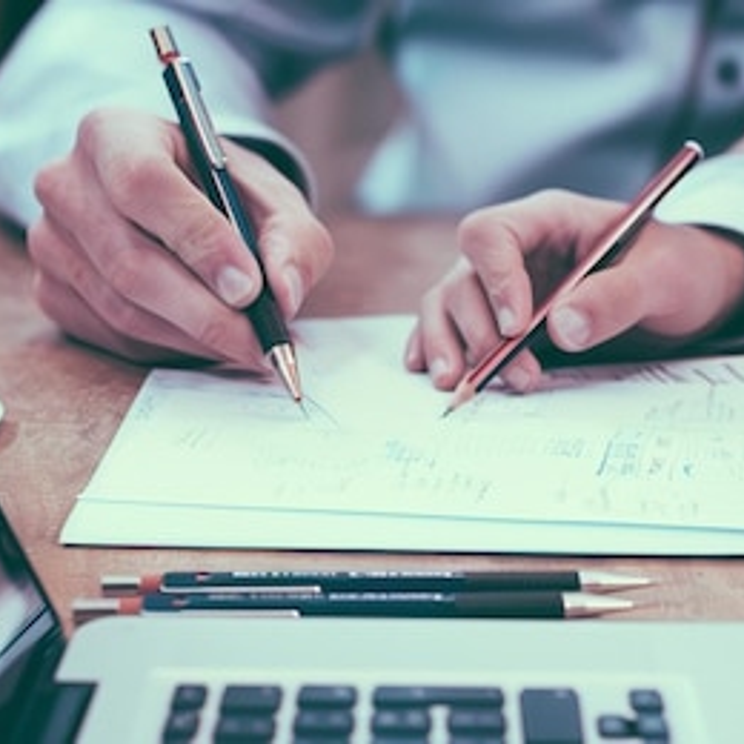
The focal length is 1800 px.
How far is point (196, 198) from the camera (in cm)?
60.5
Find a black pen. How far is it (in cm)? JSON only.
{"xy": [361, 582], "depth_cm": 49.2}
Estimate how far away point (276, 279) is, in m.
0.610
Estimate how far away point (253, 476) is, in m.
0.553
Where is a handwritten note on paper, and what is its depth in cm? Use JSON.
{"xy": [562, 439], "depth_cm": 57.7}
